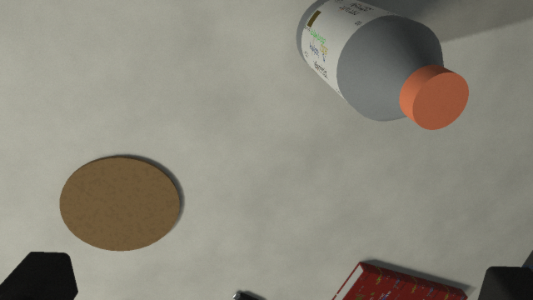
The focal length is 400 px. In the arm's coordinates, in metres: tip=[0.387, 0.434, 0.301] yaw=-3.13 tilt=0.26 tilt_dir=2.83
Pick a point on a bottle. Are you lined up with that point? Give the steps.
Bottle: at (381, 62)
Spot straight below the gripper: (204, 47)
Gap right in the picture ≈ 0.086 m
Gap up in the picture ≈ 0.018 m, after correcting for the viewing angle (in raw pixels, the point is below the landing spot)
Picture right, in the arm's axes = (cos(yaw), sin(yaw)) = (cos(-3.13), sin(-3.13)) = (-1.000, -0.012)
Picture up, in the arm's axes = (-sin(yaw), cos(yaw)) = (0.012, -1.000)
Move = gap right × picture right + gap up × picture up = 0.086 × (-1.000, -0.012) + 0.018 × (0.012, -1.000) = (-0.086, -0.019) m
Goal = tip + move = (0.387, 0.434) + (-0.086, -0.019) = (0.301, 0.415) m
Distance to move = √((-0.086)² + (-0.019)²) = 0.088 m
Lined up (within 0.02 m)? 0.088 ≥ 0.02, so no
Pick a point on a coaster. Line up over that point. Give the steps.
Coaster: at (119, 203)
Spot straight below the gripper: (204, 47)
Gap right in the picture ≈ -0.084 m
Gap up in the picture ≈ -0.133 m
Picture right, in the arm's axes = (cos(yaw), sin(yaw)) = (cos(-3.13), sin(-3.13)) = (-1.000, -0.012)
Picture up, in the arm's axes = (-sin(yaw), cos(yaw)) = (0.012, -1.000)
Move = gap right × picture right + gap up × picture up = -0.084 × (-1.000, -0.012) + (-0.133) × (0.012, -1.000) = (0.082, 0.134) m
Goal = tip + move = (0.387, 0.434) + (0.082, 0.134) = (0.469, 0.568) m
Distance to move = √(0.082² + 0.134²) = 0.157 m
Lined up already (within 0.02 m)? 0.157 ≥ 0.02, so no
